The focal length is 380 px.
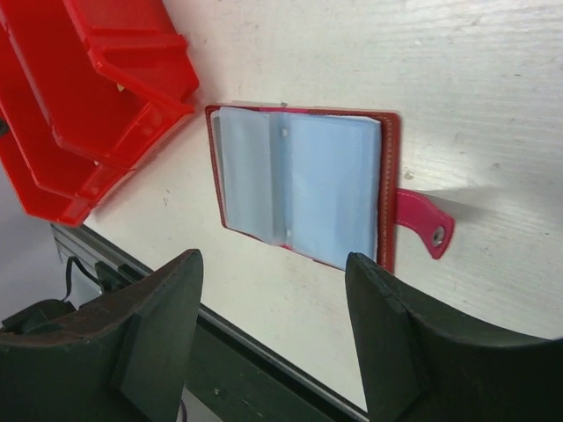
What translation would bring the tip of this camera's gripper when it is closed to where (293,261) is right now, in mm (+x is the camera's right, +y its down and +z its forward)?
(13, 21, 144)

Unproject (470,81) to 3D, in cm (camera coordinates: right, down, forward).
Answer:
(8.6, -5.9, 17.2)

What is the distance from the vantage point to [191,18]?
0.925 feet

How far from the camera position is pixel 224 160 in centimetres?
29.3

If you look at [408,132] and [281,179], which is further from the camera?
[281,179]

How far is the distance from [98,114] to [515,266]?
34.3 cm

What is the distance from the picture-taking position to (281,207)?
275 mm

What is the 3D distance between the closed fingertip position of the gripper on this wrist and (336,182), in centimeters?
9.7

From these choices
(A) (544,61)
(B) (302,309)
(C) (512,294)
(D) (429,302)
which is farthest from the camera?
(B) (302,309)

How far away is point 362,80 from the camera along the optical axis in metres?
0.21

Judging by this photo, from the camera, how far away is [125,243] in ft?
1.69

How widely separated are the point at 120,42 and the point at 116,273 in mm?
396

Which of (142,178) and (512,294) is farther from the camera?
(142,178)

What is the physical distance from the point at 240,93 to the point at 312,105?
6.5cm

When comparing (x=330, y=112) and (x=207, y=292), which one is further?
(x=207, y=292)

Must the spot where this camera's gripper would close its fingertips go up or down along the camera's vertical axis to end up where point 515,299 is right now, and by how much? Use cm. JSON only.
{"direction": "down", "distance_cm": 2.6}

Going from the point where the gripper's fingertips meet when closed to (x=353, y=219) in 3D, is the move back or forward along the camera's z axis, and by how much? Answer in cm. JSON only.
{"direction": "forward", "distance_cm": 8.1}

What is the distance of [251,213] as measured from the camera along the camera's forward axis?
296 mm

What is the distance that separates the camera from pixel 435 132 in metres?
0.19

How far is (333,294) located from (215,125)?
15.4cm

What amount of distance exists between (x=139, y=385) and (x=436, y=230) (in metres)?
0.17

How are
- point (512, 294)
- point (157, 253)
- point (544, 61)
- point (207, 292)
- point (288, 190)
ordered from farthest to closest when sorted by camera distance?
point (157, 253) → point (207, 292) → point (288, 190) → point (512, 294) → point (544, 61)

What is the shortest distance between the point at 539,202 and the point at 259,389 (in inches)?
12.65

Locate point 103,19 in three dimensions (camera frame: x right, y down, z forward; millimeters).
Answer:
(-117, -126, 249)

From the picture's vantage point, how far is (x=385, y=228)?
0.22 meters

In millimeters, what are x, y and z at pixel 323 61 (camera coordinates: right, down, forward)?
(24, -86, 220)

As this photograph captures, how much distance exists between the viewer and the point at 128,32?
258 millimetres
